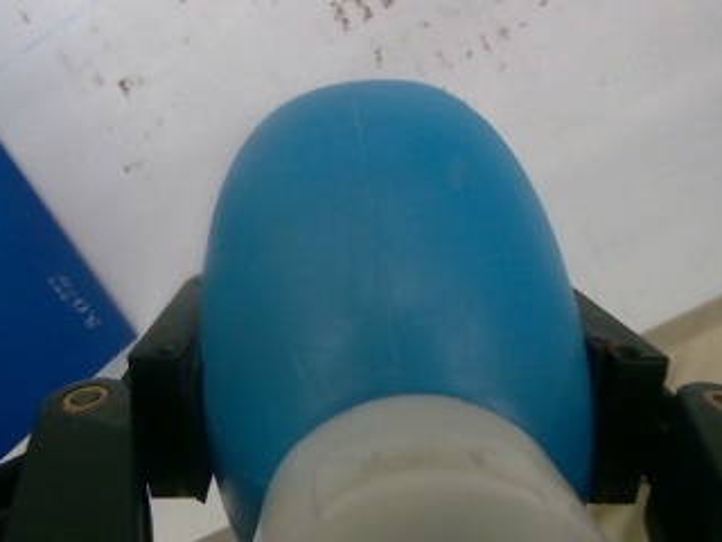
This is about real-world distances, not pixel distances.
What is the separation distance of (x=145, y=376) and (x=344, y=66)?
213mm

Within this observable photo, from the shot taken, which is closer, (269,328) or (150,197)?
(269,328)

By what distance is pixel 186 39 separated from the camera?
23.5cm

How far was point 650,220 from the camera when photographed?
28.8cm

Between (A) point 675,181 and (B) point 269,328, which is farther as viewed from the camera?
(A) point 675,181

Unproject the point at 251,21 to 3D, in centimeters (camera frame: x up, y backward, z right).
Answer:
(12.2, -23.5, -5.4)

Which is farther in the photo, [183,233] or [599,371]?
[183,233]

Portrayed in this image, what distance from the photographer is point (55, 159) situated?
0.246 metres

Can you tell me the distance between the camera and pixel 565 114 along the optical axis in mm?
270

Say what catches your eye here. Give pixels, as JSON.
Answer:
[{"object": "blue bottle", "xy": [386, 294]}]

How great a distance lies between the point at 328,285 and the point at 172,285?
0.725ft

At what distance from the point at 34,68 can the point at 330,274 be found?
0.815ft

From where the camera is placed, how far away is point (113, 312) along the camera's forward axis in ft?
0.877

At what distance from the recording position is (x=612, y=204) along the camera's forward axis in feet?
0.933

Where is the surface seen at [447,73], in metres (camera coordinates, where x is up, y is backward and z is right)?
(0.101, -0.255, 0.044)

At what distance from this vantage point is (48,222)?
25.0 cm

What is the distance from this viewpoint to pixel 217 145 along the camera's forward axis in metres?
0.251
